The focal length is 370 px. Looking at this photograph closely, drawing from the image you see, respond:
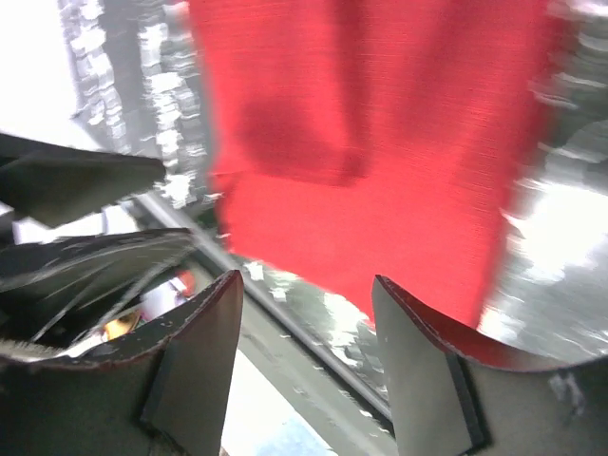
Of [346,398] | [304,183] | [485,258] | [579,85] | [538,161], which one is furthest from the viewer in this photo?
[346,398]

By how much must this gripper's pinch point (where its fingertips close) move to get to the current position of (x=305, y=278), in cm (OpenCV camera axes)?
(0.0, 2.1, 17.6)

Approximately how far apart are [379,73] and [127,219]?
1.593 feet

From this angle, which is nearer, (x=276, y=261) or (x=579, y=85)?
(x=579, y=85)

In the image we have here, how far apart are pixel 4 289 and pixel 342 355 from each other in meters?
0.268

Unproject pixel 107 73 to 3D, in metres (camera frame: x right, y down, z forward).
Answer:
(-0.230, -0.182, 0.423)

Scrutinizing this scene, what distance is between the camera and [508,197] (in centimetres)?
18.3

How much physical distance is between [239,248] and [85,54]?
1.034ft

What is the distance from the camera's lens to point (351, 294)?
29.2 centimetres

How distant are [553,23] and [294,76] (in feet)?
0.467

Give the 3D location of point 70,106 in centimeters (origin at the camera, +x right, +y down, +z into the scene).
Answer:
(-35.6, -18.8, 55.2)

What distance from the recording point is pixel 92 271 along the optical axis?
0.164 meters

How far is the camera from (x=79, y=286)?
0.168m

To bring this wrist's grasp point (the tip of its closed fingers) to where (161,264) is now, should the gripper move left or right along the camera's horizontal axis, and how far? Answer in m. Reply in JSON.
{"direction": "left", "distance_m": 0.073}

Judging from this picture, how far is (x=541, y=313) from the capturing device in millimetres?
198

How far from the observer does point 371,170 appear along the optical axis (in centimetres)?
22.9

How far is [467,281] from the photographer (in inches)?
8.55

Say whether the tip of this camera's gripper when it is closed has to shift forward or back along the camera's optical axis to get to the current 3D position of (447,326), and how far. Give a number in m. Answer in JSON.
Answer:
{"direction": "back", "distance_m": 0.060}

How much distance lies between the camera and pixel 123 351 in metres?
0.073

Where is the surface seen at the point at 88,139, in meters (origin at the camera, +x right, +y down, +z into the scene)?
(-0.334, -0.142, 0.562)

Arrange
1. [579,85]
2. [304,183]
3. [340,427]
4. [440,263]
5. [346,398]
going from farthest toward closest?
[340,427] > [346,398] > [304,183] > [440,263] > [579,85]

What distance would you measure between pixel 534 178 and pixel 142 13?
1.128 ft

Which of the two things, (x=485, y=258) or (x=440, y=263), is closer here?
(x=485, y=258)

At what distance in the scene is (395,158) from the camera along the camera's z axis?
215mm

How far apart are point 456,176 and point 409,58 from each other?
0.211 ft

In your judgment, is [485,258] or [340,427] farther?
[340,427]

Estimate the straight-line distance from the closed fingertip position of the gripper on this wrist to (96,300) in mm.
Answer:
108
